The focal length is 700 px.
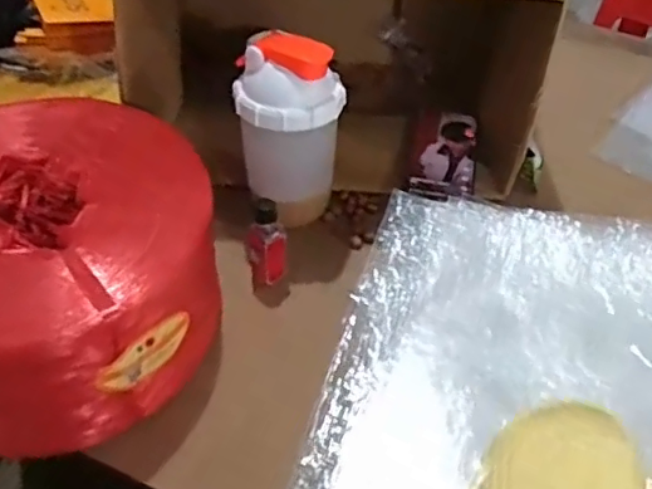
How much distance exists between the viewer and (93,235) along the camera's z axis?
54.3 cm

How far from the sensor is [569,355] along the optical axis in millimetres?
566

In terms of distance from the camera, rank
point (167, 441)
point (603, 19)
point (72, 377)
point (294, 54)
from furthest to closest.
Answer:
point (603, 19) > point (294, 54) > point (167, 441) > point (72, 377)

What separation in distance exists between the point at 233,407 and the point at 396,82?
460 mm

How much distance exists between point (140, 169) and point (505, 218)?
336mm

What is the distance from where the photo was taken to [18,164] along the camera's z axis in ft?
1.98

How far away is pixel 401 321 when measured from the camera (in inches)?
22.96

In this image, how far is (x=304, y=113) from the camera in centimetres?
61.9

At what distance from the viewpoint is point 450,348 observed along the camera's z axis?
0.57 m

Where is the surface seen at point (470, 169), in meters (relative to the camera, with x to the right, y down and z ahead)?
(0.163, -0.085, 0.772)

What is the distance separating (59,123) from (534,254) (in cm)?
43.5

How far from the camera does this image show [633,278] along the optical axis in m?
0.62

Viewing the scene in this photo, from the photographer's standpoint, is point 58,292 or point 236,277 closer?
point 58,292

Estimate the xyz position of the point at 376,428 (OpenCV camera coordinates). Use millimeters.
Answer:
(38, 131, 518)

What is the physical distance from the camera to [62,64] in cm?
89.7

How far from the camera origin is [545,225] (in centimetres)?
66.5

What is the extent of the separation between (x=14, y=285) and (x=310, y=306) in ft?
0.84

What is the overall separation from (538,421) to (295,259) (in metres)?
0.30

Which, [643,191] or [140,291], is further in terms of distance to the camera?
[643,191]

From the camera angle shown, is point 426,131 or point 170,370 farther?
point 426,131

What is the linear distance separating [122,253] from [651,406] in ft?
1.35

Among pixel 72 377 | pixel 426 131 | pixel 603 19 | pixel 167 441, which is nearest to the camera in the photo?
pixel 72 377

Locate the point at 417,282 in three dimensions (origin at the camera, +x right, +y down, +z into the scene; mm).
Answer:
(81, 32, 609)
